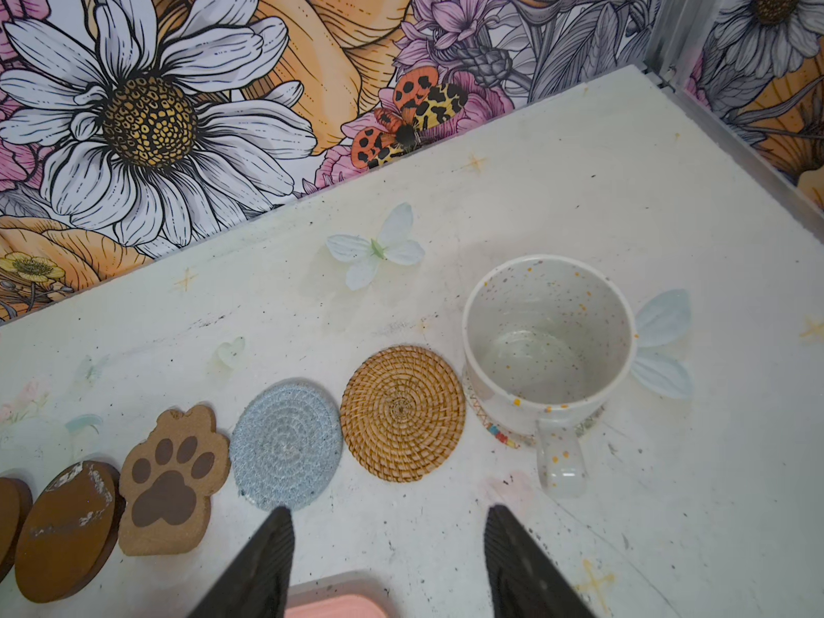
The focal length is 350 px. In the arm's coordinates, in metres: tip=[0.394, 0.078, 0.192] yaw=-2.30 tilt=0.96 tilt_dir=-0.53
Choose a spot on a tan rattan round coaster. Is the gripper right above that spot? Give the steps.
Tan rattan round coaster: pixel (403, 410)
Going straight down, the gripper lands at: (458, 515)
Gap right in the picture ~ -0.039 m
Gap up in the picture ~ 0.074 m
Picture right, in the arm's axes = (cos(yaw), sin(yaw)) = (cos(-2.30), sin(-2.30)) = (-0.666, -0.746)
Picture up, in the arm's axes = (-sin(yaw), cos(yaw)) = (0.746, -0.666)
Move = gap right * picture right + gap up * picture up = -0.039 * (-0.666, -0.746) + 0.074 * (0.746, -0.666) = (0.081, -0.020) m
Target = tip + move = (0.394, 0.078) + (0.081, -0.020) = (0.475, 0.058) m
Distance to move = sqrt(0.081**2 + (-0.020)**2) = 0.083 m
Lined up (within 0.02 m)? 0.083 >= 0.02, so no
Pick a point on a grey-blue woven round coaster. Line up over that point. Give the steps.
Grey-blue woven round coaster: pixel (286, 445)
Going straight down, the gripper lands at: (458, 515)
Gap right in the picture ~ -0.143 m
Gap up in the picture ~ 0.051 m
Picture right, in the arm's axes = (cos(yaw), sin(yaw)) = (cos(-2.30), sin(-2.30)) = (-0.666, -0.746)
Picture up, in the arm's axes = (-sin(yaw), cos(yaw)) = (0.746, -0.666)
Move = gap right * picture right + gap up * picture up = -0.143 * (-0.666, -0.746) + 0.051 * (0.746, -0.666) = (0.133, 0.073) m
Target = tip + move = (0.394, 0.078) + (0.133, 0.073) = (0.527, 0.151) m
Distance to move = sqrt(0.133**2 + 0.073**2) = 0.152 m
Lined up to begin with (within 0.02 m)? 0.152 >= 0.02, so no
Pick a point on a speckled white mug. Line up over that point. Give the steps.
Speckled white mug: pixel (547, 314)
Going straight down, the gripper lands at: (458, 515)
Gap right in the picture ~ 0.080 m
Gap up in the picture ~ 0.124 m
Picture right, in the arm's axes = (cos(yaw), sin(yaw)) = (cos(-2.30), sin(-2.30)) = (-0.666, -0.746)
Picture up, in the arm's axes = (-sin(yaw), cos(yaw)) = (0.746, -0.666)
Move = gap right * picture right + gap up * picture up = 0.080 * (-0.666, -0.746) + 0.124 * (0.746, -0.666) = (0.039, -0.142) m
Target = tip + move = (0.394, 0.078) + (0.039, -0.142) = (0.433, -0.064) m
Distance to move = sqrt(0.039**2 + (-0.142)**2) = 0.147 m
Lined up to begin with (within 0.02 m)? 0.147 >= 0.02, so no
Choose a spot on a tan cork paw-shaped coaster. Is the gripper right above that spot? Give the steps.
Tan cork paw-shaped coaster: pixel (176, 468)
Going straight down, the gripper lands at: (458, 515)
Gap right in the picture ~ -0.252 m
Gap up in the picture ~ 0.035 m
Picture right, in the arm's axes = (cos(yaw), sin(yaw)) = (cos(-2.30), sin(-2.30)) = (-0.666, -0.746)
Picture up, in the arm's axes = (-sin(yaw), cos(yaw)) = (0.746, -0.666)
Move = gap right * picture right + gap up * picture up = -0.252 * (-0.666, -0.746) + 0.035 * (0.746, -0.666) = (0.194, 0.165) m
Target = tip + move = (0.394, 0.078) + (0.194, 0.165) = (0.588, 0.243) m
Distance to move = sqrt(0.194**2 + 0.165**2) = 0.255 m
Lined up (within 0.02 m)? 0.255 >= 0.02, so no
